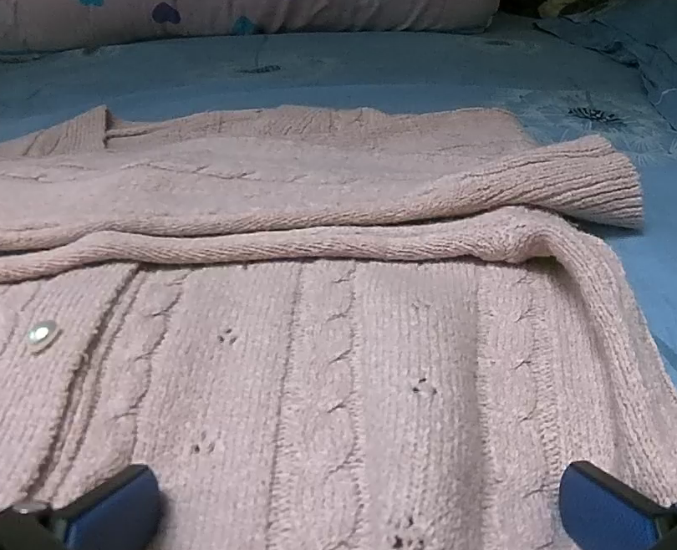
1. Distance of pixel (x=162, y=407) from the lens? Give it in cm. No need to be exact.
16
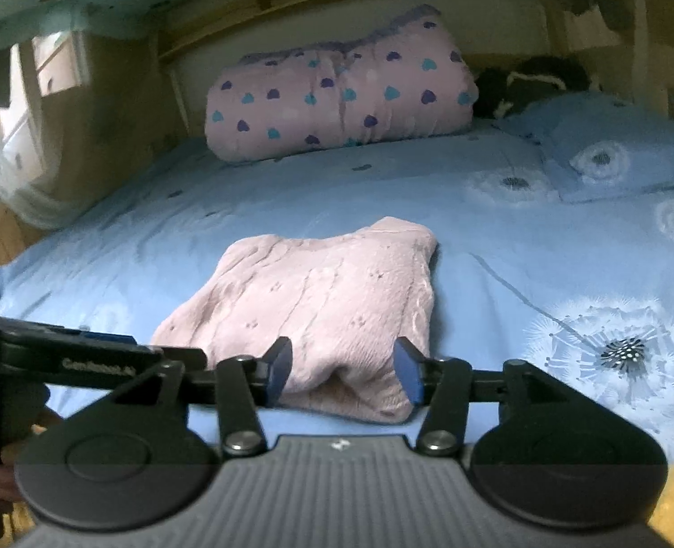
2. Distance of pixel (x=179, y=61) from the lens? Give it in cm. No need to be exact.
139
